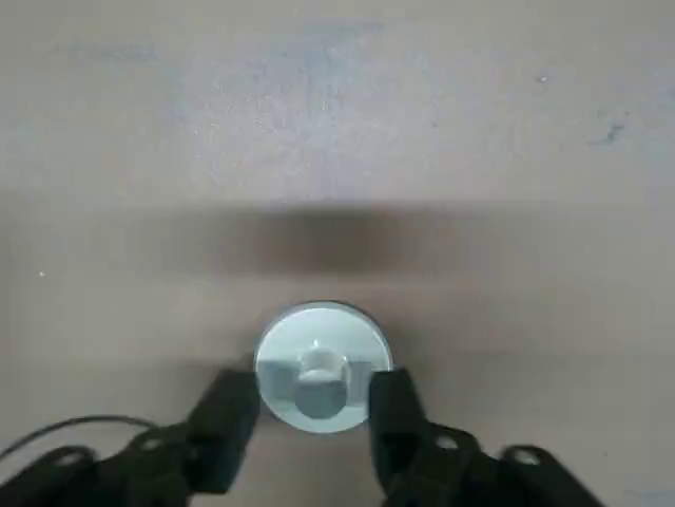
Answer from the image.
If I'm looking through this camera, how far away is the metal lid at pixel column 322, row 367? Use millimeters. 173
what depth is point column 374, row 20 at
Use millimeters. 161
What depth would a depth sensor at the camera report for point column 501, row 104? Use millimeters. 166
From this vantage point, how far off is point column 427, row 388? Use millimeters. 189
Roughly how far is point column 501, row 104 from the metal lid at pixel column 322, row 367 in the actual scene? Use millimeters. 132
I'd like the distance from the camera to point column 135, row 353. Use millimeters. 187
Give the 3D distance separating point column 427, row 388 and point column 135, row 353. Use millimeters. 136
